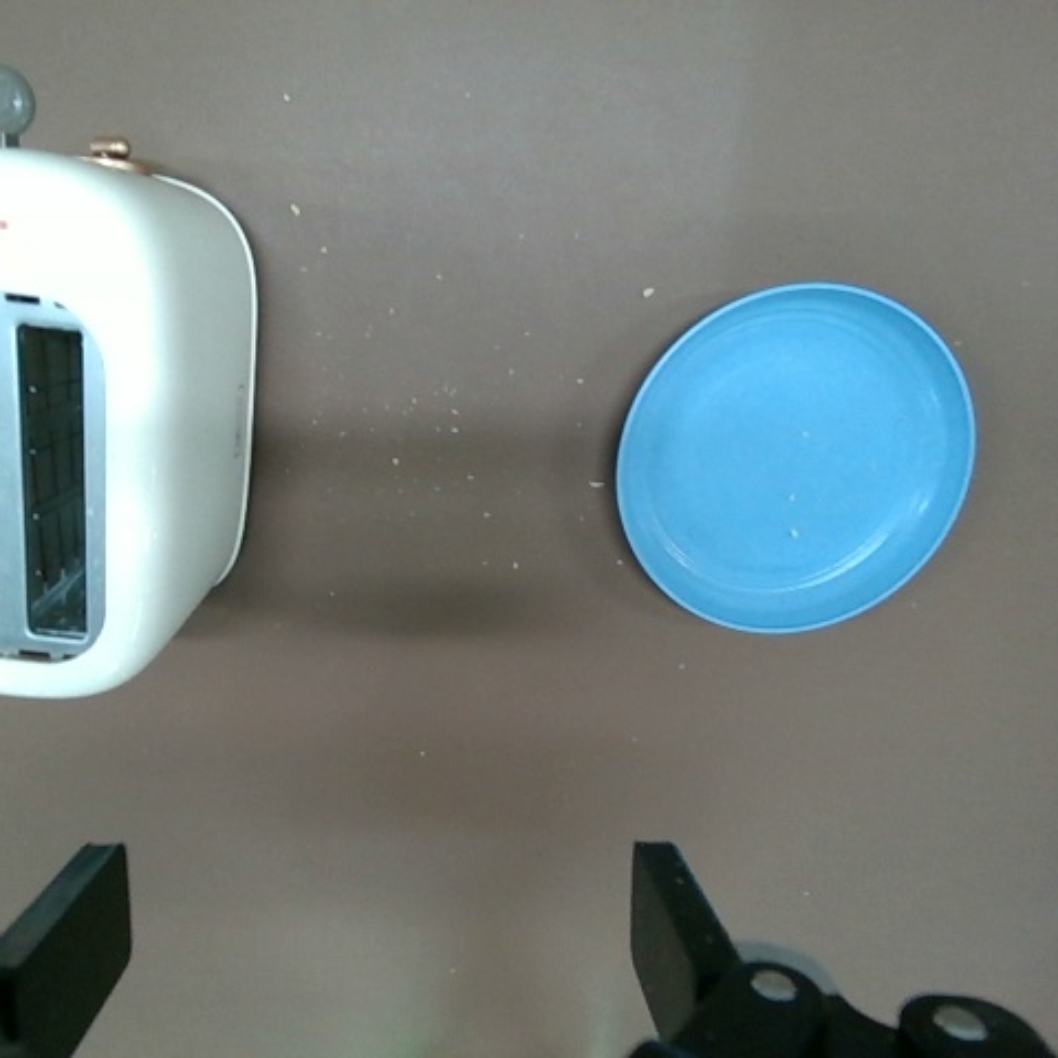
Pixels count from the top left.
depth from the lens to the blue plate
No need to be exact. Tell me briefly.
Approximately 489 mm.
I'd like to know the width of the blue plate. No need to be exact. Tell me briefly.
198 mm or so.
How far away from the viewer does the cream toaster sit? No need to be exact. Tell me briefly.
It's roughly 357 mm from the lens.
